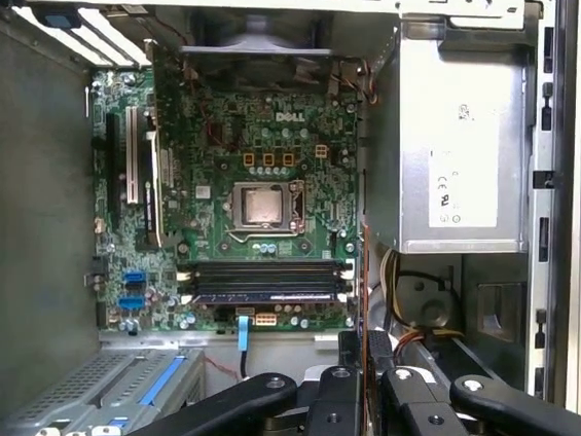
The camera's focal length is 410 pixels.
Input: Quick one: depth of the CPU socket at <263, 207>?
Output: 37.9cm
Input: Before I do anything, I need to know how wide the CPU socket at <263, 207> is.
Output: 4.7cm
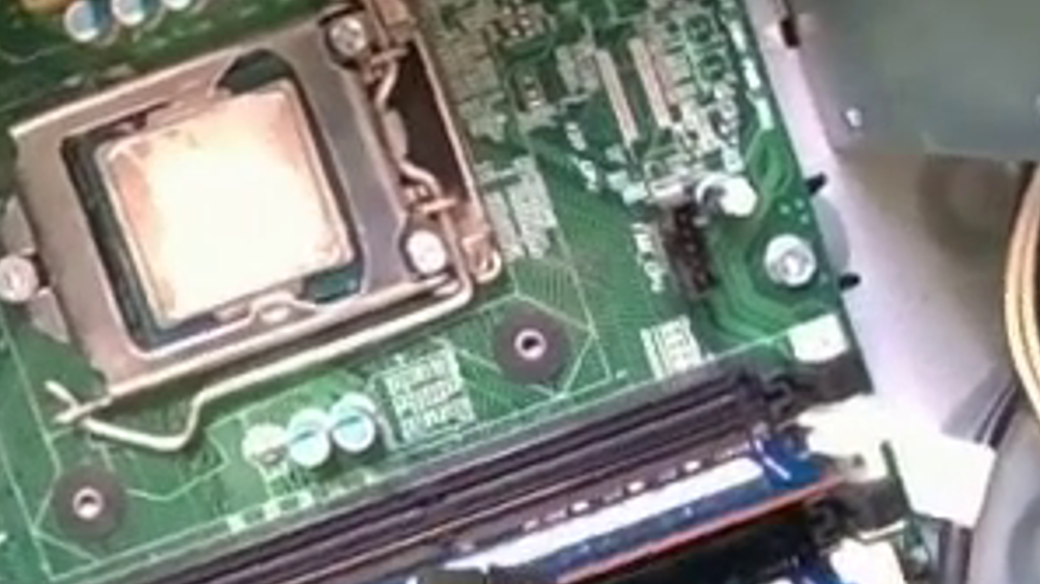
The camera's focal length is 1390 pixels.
Input: Quick one: depth of the green motherboard at <148, 92>?
Output: 21.4cm
Input: Before I do anything, I need to know how wide the processor socket at <243, 215> is.
Output: 6.9cm
